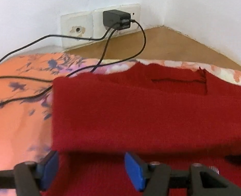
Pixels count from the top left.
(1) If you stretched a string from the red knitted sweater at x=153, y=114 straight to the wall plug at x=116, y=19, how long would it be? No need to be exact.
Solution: About 29 centimetres.
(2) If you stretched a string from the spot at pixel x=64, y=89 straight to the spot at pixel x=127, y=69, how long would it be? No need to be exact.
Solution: About 15 centimetres.
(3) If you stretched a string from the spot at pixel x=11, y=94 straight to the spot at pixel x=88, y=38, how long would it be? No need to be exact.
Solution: About 25 centimetres.
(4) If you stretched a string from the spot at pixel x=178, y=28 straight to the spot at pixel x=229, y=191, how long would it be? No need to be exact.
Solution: About 70 centimetres.
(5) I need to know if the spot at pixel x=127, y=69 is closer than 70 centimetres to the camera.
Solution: Yes.
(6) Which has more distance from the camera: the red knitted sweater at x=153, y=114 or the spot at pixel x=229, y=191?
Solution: It's the red knitted sweater at x=153, y=114.
